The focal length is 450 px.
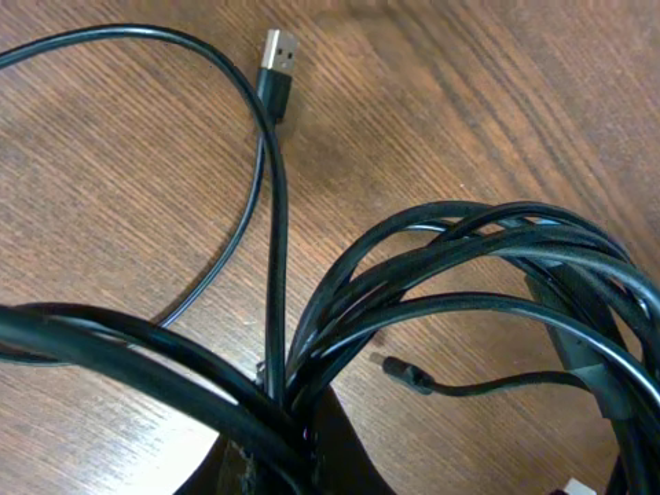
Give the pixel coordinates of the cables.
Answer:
(451,296)

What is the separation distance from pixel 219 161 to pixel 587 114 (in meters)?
0.16

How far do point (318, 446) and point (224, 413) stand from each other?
0.051 feet

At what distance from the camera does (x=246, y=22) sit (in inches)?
6.15

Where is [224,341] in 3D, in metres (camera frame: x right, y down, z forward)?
(-0.043, 0.038, 0.178)

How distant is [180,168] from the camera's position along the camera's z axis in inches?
6.30

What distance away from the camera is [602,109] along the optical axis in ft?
0.67

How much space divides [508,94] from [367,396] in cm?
14.3

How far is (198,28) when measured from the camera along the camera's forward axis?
0.500ft

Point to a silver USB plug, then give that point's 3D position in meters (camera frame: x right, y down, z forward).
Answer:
(278,58), at (-0.019, -0.068, 0.159)

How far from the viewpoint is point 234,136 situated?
0.534 ft

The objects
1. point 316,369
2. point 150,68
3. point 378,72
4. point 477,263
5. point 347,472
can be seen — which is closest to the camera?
point 347,472

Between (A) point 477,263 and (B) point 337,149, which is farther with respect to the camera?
(A) point 477,263

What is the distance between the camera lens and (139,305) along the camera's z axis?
0.543 ft

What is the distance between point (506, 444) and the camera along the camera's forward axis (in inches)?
9.02

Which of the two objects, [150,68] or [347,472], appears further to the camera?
[150,68]

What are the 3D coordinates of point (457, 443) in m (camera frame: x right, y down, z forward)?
(0.062, 0.095, 0.220)

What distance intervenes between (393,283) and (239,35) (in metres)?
0.11

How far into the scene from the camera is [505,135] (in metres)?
0.19

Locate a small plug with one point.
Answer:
[399, 371]
